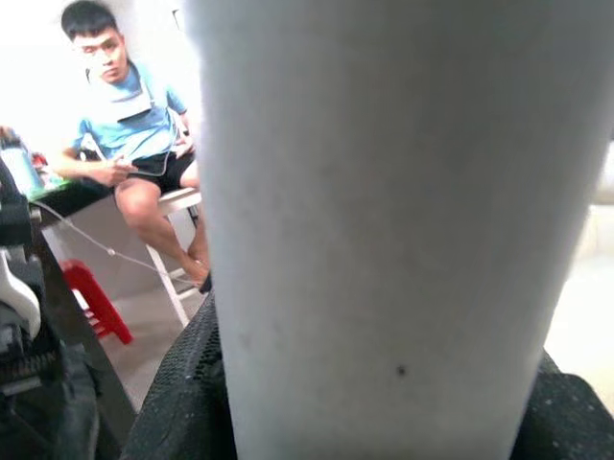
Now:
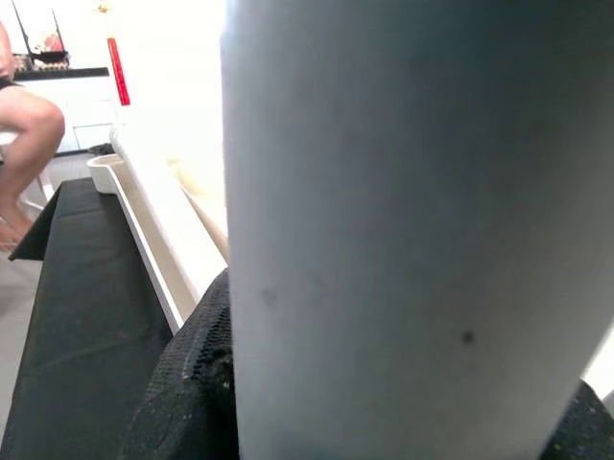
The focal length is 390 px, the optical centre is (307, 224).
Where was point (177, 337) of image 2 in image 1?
on the gripper
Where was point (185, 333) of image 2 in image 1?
on the gripper
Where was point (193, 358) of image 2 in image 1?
on the gripper
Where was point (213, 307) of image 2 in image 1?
on the gripper
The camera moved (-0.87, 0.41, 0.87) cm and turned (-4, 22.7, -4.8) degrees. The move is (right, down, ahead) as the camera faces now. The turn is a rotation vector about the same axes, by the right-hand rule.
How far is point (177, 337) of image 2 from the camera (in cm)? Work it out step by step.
Same point in image 1: it moves with the camera, so can't triangulate
Depth by eye ≈ 7.2 cm
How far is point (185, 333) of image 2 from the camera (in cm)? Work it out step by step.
Same point in image 1: it moves with the camera, so can't triangulate
Depth by eye ≈ 7.1 cm
